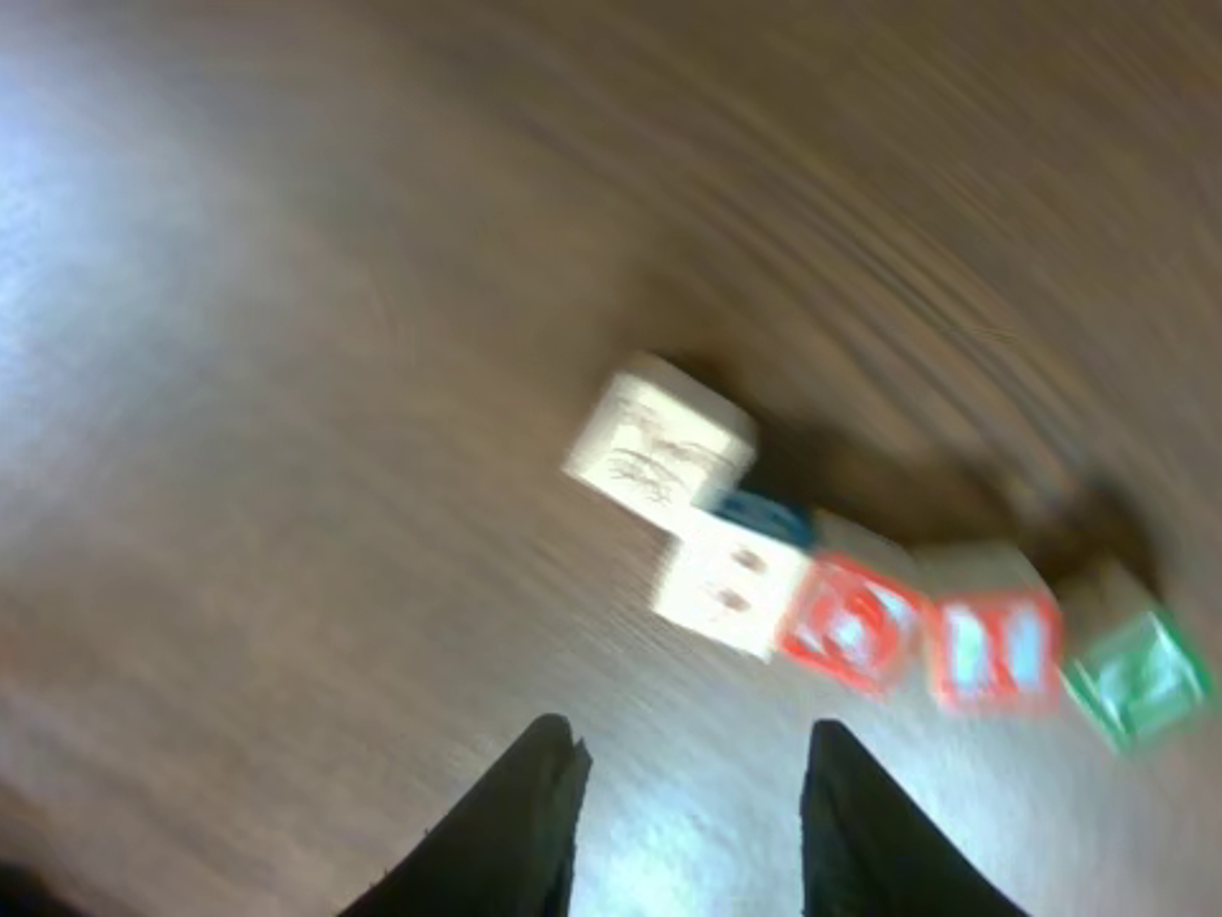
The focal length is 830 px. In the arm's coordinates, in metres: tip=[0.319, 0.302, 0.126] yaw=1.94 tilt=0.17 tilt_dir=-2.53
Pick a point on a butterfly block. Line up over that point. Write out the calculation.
Butterfly block: at (660, 454)
Going straight down, the gripper lands at: (704, 486)
Gap right in the image ~ -0.010 m
Gap up in the image ~ 0.007 m
Image right, in the arm's axes = (cos(yaw), sin(yaw)) = (cos(1.94), sin(1.94)) = (-0.361, 0.933)
Image up, in the arm's axes = (-sin(yaw), cos(yaw)) = (-0.933, -0.361)
Move = gap right * image right + gap up * image up = -0.010 * (-0.361, 0.933) + 0.007 * (-0.933, -0.361) = (-0.003, -0.012) m
Goal = tip + move = (0.319, 0.302) + (-0.003, -0.012) = (0.316, 0.290) m
Distance to move = sqrt((-0.003)**2 + (-0.012)**2) = 0.012 m
Lined up already (within 0.02 m)? 0.012 < 0.02, so yes
